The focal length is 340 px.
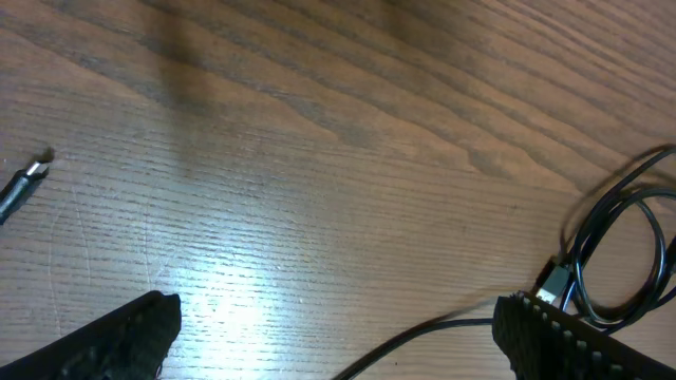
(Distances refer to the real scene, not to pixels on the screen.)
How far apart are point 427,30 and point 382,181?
0.08 metres

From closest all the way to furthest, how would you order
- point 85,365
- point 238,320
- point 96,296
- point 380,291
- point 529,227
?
point 85,365
point 96,296
point 238,320
point 380,291
point 529,227

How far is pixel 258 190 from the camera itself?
0.17 meters

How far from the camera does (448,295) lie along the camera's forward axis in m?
0.23

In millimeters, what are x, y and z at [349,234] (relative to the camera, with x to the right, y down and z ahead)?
(4, 25, 194)

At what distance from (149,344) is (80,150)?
10.3 centimetres

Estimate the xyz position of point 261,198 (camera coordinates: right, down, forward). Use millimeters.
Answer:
(-40, 4, 173)

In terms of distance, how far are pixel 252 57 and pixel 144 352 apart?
12.1cm

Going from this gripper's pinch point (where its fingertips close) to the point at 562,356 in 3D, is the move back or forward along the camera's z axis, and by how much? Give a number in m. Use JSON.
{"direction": "back", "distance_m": 0.022}

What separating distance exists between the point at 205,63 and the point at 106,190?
2.82 inches

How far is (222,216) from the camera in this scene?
17.0 centimetres

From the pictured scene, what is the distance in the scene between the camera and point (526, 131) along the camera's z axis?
8.20 inches

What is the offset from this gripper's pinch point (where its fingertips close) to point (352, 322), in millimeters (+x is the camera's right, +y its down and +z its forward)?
(8, 48, 117)

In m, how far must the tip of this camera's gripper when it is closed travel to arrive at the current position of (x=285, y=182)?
0.09

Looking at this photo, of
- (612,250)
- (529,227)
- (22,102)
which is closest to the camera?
(22,102)

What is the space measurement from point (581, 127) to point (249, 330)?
0.791 feet

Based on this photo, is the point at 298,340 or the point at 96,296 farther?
the point at 298,340

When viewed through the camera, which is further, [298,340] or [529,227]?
[529,227]

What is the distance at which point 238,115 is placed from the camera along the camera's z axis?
15.8 centimetres

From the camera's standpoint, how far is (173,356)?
0.604 feet

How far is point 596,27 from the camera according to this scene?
201 millimetres

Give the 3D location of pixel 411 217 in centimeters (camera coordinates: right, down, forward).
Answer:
(4.1, 1.6, 20.2)

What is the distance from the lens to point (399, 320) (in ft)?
0.73

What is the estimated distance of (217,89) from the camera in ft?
0.50

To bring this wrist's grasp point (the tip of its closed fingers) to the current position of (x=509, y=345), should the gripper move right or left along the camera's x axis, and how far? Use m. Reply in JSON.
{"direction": "right", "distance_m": 0.048}

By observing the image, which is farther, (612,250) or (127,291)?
(612,250)

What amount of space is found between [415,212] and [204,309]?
0.421 feet
